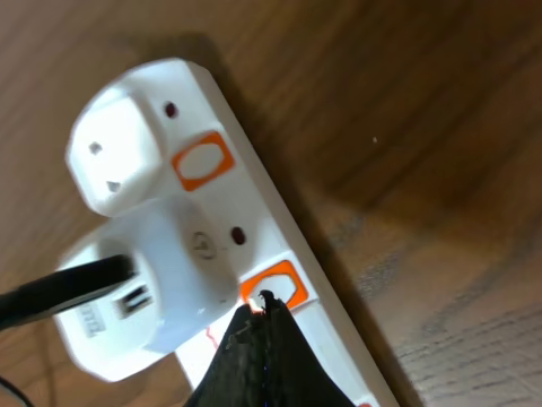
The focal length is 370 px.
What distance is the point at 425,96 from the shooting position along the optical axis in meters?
0.132

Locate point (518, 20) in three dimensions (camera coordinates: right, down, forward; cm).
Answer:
(7.8, -5.8, 12.0)

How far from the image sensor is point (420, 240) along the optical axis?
0.137m

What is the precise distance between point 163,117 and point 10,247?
0.175 metres

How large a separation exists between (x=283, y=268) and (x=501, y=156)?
0.272 feet

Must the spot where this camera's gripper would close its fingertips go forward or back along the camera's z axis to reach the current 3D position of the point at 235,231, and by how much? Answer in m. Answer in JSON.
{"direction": "forward", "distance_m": 0.045}

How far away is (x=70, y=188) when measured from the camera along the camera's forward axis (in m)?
0.209

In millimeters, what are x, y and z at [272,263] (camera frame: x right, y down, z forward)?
(0, 23, 138)

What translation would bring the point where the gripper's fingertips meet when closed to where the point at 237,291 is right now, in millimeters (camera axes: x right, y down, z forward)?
(-5, -5, 28)

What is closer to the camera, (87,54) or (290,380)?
(290,380)

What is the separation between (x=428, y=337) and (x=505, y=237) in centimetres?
4.5

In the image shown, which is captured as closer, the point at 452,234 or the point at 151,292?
the point at 151,292

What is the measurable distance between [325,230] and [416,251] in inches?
1.35

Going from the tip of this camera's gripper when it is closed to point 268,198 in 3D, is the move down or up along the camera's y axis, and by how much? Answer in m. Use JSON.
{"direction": "up", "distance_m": 0.036}

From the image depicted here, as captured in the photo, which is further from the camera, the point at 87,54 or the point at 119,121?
the point at 87,54

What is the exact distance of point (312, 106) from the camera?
0.486 feet

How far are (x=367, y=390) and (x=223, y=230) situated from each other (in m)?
0.076

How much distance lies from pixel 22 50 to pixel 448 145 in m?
0.243

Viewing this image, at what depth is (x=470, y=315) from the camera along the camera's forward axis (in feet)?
0.438

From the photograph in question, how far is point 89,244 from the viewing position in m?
0.122

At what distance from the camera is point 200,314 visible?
11.2cm

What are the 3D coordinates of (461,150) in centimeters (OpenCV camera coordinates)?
(6.5, -1.8, 13.0)

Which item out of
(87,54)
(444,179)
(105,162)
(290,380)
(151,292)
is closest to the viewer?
(290,380)

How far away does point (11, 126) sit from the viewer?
0.225 m

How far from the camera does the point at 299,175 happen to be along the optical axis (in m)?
0.153

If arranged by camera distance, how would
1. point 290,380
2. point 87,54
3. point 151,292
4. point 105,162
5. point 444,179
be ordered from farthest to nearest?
point 87,54
point 105,162
point 444,179
point 151,292
point 290,380

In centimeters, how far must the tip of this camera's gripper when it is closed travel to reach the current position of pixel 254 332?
1.8
